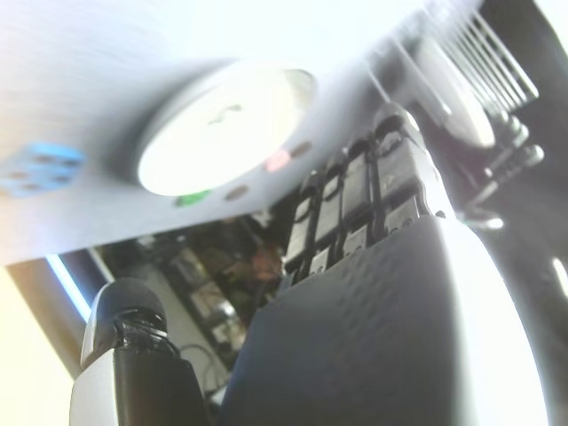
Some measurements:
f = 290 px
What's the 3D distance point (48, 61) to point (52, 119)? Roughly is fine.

Around 42 mm

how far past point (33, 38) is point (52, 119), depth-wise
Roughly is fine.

Around 43 mm

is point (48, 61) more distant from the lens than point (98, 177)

No

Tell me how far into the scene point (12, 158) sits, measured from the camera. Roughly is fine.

Around 170 mm

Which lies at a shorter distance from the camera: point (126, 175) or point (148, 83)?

Point (148, 83)

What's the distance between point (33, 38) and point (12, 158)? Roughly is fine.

Around 84 mm

